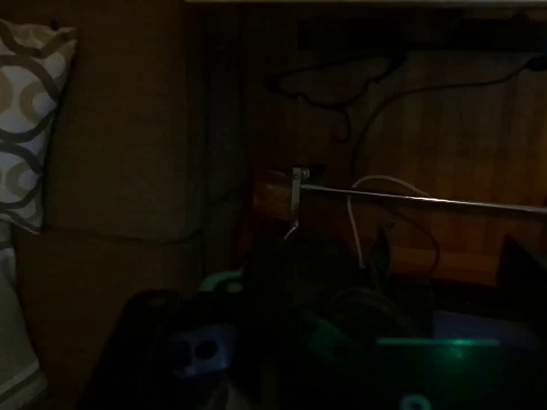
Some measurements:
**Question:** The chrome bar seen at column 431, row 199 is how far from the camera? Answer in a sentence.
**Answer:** The camera is 1.20 meters from the chrome bar seen at column 431, row 199.

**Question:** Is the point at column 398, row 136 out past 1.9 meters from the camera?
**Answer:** No

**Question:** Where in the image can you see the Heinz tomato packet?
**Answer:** I can't find the Heinz tomato packet in this picture.

